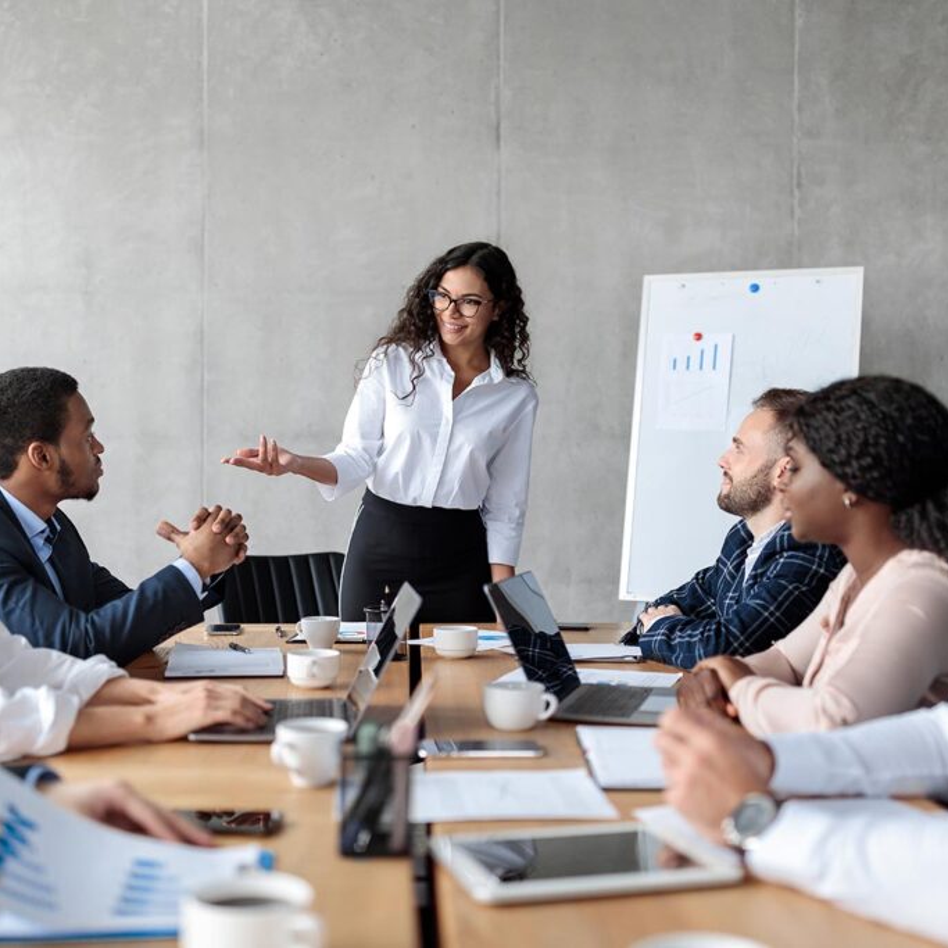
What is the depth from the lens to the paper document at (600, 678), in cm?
265.6
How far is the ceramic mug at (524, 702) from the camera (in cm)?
212.3
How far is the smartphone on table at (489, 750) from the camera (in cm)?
196.2
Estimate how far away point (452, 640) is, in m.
2.965
